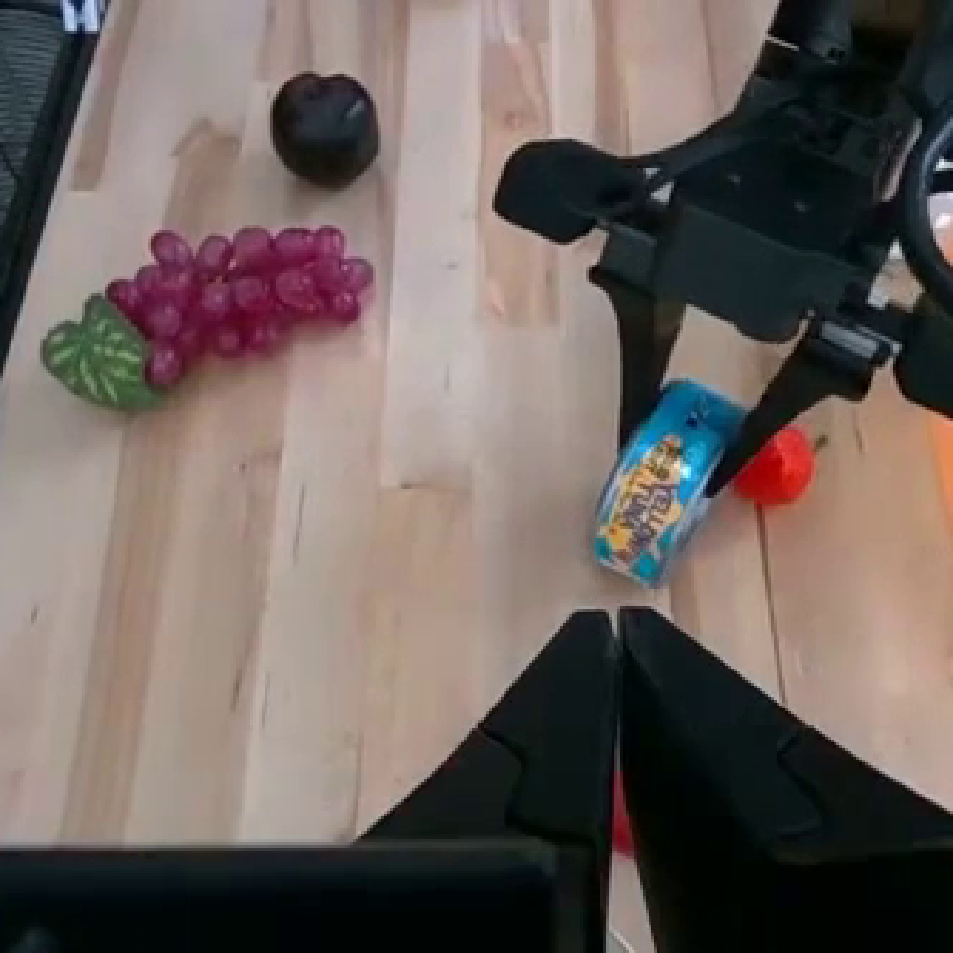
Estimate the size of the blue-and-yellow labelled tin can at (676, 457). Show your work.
Physical size ~ 8.2 cm
Edge pixels: (620, 570), (710, 390)
Size in the image = sqrt((710 - 620)**2 + (570 - 390)**2) = 201 px
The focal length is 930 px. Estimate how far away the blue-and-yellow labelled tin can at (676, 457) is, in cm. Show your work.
Distance from the camera = focal length * physical size / size in the image = 930 * 8.2 / 201 = 37.9 cm
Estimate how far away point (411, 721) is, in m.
0.382
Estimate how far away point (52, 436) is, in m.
0.433
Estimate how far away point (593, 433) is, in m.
0.446
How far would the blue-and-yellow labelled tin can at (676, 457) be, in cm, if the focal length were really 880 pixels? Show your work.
Distance from the camera = focal length * physical size / size in the image = 880 * 8.2 / 201 = 35.9 cm
